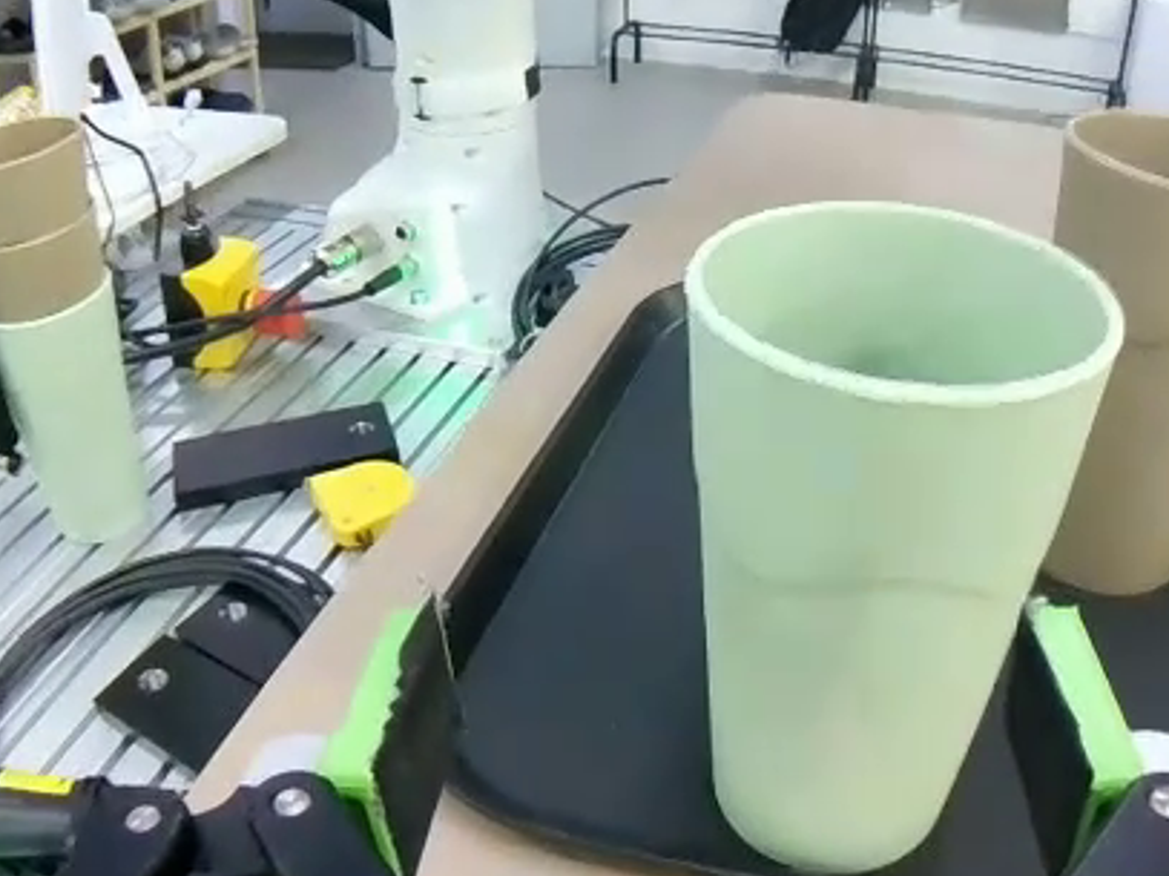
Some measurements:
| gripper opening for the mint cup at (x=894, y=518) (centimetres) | 7.2 |
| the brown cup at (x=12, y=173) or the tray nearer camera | tray |
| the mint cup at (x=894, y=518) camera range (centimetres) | 18.2 |
